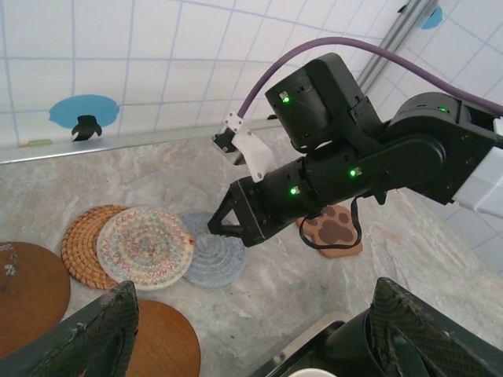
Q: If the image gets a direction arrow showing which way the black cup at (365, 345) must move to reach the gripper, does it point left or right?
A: Left.
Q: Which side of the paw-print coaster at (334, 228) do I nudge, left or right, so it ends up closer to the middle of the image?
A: Right.
